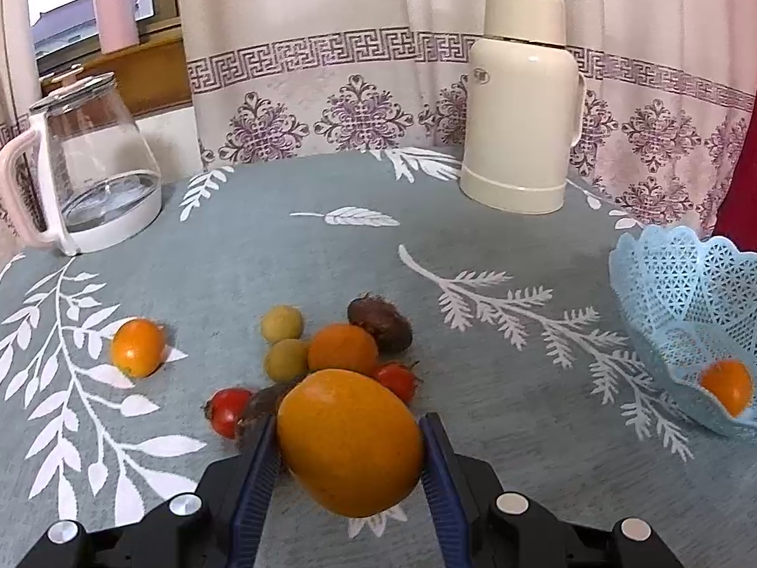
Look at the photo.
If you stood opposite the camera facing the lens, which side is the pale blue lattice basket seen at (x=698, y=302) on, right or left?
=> left
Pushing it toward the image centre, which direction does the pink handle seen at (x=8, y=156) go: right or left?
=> right
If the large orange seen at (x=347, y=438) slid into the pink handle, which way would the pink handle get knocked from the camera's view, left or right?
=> left
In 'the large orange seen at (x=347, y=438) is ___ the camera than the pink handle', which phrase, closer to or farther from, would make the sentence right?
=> closer to
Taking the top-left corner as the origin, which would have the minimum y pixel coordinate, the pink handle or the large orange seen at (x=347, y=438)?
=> the pink handle
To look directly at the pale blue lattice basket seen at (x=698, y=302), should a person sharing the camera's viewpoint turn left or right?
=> right
